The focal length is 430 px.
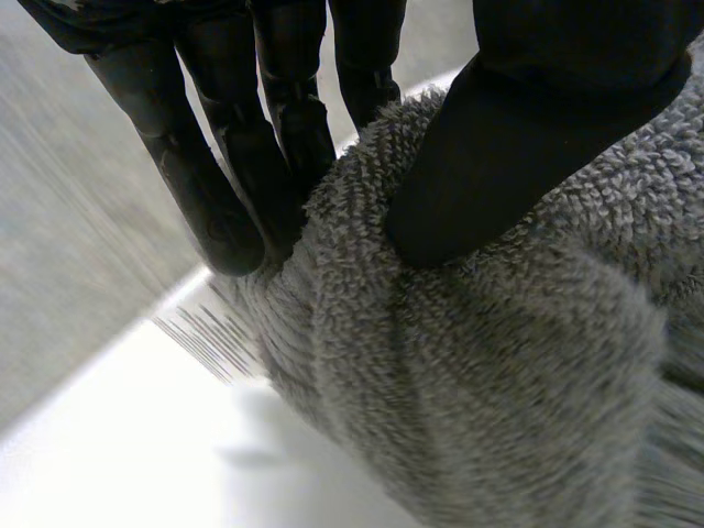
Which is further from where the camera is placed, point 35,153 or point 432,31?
point 432,31

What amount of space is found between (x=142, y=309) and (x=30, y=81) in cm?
27.8

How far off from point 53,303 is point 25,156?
0.527 feet

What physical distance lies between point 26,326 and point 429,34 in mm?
927

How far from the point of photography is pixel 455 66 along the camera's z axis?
1.024m

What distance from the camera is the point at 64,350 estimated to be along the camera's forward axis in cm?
47.9

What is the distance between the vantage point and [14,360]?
1.473 ft

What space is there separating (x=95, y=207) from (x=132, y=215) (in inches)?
1.65

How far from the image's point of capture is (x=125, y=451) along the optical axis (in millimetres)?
343

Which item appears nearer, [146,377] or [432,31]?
[146,377]

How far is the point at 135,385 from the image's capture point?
0.414 m

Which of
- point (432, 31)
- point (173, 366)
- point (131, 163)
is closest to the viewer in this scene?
point (173, 366)

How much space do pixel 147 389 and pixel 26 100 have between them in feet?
1.120

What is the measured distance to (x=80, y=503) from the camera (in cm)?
31.9

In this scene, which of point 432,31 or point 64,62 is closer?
point 64,62

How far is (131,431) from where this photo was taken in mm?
360

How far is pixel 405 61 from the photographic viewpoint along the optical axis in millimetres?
910

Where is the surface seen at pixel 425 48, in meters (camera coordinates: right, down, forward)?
(0.160, -0.486, 0.952)

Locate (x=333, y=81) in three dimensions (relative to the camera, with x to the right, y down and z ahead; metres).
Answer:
(-0.034, -0.333, 0.771)

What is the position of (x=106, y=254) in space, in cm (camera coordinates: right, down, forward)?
(-29.5, -1.6, 51.2)

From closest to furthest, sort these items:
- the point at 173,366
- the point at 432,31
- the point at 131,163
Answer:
the point at 173,366 → the point at 131,163 → the point at 432,31

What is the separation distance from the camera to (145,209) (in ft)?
1.789

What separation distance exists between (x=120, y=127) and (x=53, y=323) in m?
0.245
